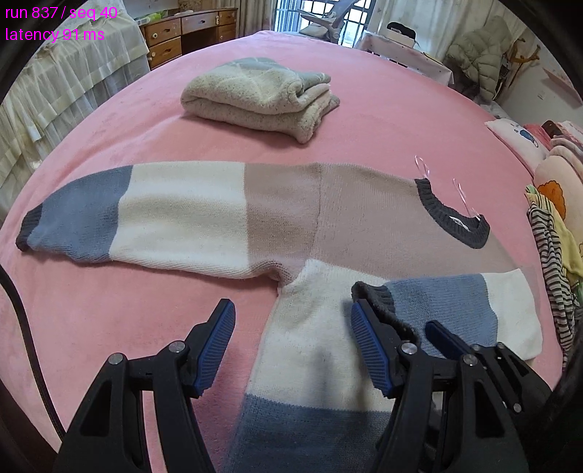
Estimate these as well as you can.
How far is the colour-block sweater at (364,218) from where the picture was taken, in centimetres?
About 23.6 cm from the camera.
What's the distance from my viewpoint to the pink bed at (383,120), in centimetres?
Close to 38.1 cm.
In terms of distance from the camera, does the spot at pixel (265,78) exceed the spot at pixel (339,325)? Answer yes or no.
Yes.
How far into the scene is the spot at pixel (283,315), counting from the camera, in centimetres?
The spot at pixel (283,315) sits about 17.3 cm away.
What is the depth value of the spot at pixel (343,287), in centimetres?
19.2 cm or so.
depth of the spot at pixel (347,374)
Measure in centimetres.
15.7 cm or so.
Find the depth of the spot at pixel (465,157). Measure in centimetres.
Maybe 39.5 cm.
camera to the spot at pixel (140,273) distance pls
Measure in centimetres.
Roughly 17.2 cm.
